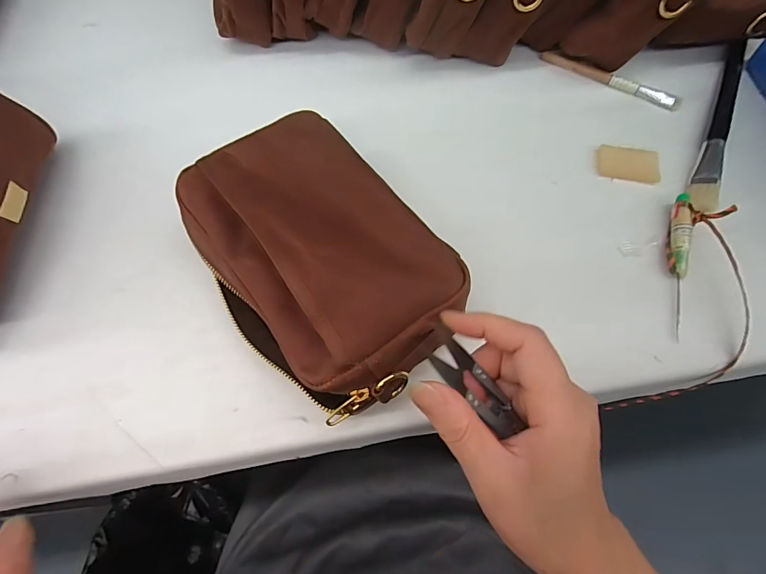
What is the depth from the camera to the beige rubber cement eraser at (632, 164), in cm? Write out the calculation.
Edges: (595, 160), (659, 168)
True size across the view ≈ 5.3 cm
Apparent size = sqrt((659 - 595)^2 + (168 - 160)^2) = 64 px
Focal length ≈ 400 px
Depth = focal length * true size / apparent size = 400 * 5.3 / 64 = 33.1 cm
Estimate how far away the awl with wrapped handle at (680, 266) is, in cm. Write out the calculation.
Edges: (691, 206), (675, 338)
True size across the view ≈ 9.6 cm
Apparent size = sqrt((691 - 675)^2 + (338 - 206)^2) = 133 px
Depth = focal length * true size / apparent size = 400 * 9.6 / 133 = 28.9 cm
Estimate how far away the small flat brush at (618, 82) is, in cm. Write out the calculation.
Edges: (540, 55), (679, 105)
True size across the view ≈ 13.7 cm
Apparent size = sqrt((679 - 540)^2 + (105 - 55)^2) = 148 px
Depth = focal length * true size / apparent size = 400 * 13.7 / 148 = 37.0 cm
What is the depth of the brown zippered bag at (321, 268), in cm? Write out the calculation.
Edges: (185, 168), (402, 391)
True size across the view ≈ 20.3 cm
Apparent size = sqrt((402 - 185)^2 + (391 - 168)^2) = 311 px
Depth = focal length * true size / apparent size = 400 * 20.3 / 311 = 26.1 cm
